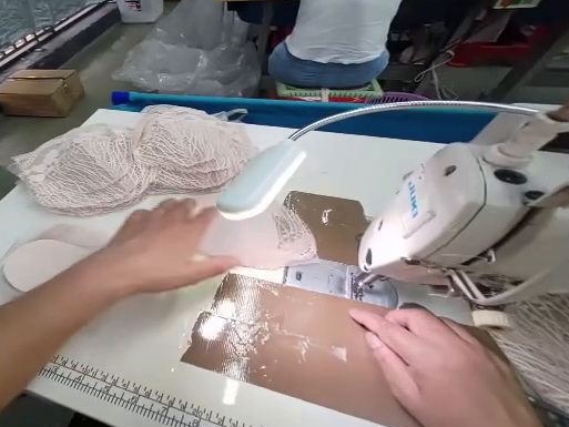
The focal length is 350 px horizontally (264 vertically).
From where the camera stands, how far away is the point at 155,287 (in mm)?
247

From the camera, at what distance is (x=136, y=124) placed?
406 mm

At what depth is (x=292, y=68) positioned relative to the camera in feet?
3.84

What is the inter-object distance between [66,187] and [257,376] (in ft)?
1.07

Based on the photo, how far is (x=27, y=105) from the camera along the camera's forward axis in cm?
145.5

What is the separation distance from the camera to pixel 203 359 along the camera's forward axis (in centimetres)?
31.9

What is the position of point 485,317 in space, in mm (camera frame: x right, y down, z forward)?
(108, 79, 280)

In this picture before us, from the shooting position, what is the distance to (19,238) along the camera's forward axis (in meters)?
0.32

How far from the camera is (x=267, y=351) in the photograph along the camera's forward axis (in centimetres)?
34.2

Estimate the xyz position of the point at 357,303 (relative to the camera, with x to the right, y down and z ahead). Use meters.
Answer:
(0.059, 0.112, 0.398)

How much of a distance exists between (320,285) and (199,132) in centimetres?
26.9

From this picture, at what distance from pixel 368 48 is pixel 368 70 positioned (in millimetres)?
118

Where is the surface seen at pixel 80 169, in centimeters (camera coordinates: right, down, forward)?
(-24.4, -7.0, 37.2)

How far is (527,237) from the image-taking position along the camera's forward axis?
0.23 metres

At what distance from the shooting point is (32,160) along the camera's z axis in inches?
14.51
